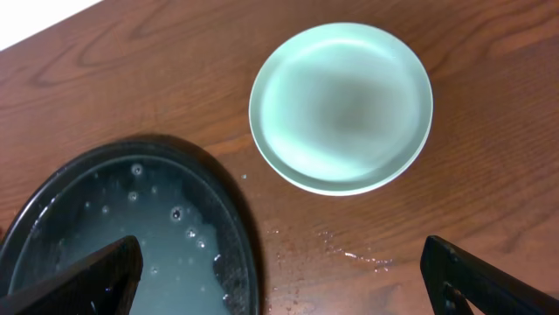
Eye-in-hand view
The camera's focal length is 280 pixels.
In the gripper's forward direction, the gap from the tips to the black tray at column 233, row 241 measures 0.166 metres.
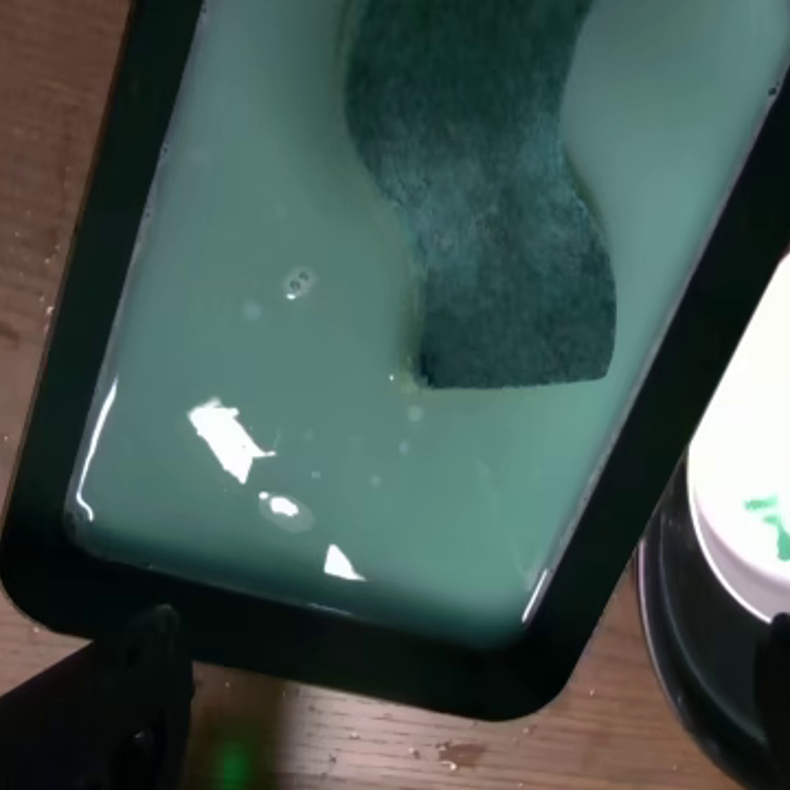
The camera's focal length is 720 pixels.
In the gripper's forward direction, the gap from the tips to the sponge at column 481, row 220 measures 0.137 metres.
